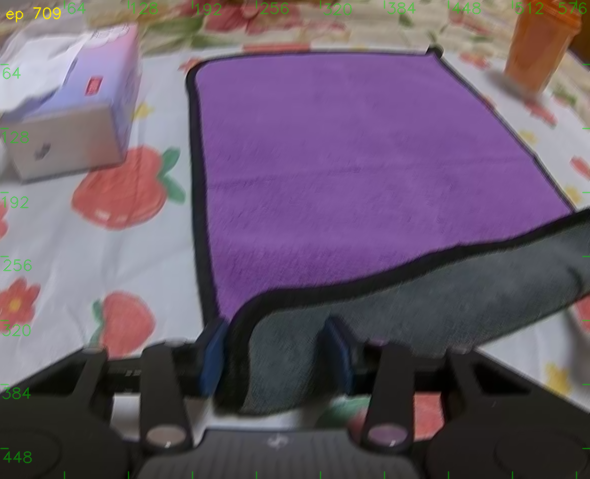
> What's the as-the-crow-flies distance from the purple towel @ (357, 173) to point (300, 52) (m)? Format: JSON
{"value_m": 0.192}
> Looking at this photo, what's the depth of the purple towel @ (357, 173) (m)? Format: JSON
{"value_m": 0.249}
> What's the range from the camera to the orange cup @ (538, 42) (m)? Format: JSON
{"value_m": 0.312}
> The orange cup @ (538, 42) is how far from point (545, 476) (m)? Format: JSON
{"value_m": 0.443}
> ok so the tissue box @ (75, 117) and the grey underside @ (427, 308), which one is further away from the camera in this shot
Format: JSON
{"value": "tissue box"}
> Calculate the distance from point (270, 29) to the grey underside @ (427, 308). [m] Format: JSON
{"value_m": 0.444}
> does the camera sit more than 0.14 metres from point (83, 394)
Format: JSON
{"value": false}
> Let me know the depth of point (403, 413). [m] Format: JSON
{"value_m": 0.067}
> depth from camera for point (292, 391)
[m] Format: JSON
{"value_m": 0.146}
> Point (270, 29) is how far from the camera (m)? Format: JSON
{"value_m": 0.460}
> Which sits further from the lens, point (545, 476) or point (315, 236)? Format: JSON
{"value": "point (315, 236)"}
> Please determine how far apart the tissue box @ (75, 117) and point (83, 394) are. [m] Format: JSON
{"value_m": 0.201}
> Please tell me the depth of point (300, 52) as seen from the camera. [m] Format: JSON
{"value_m": 0.361}
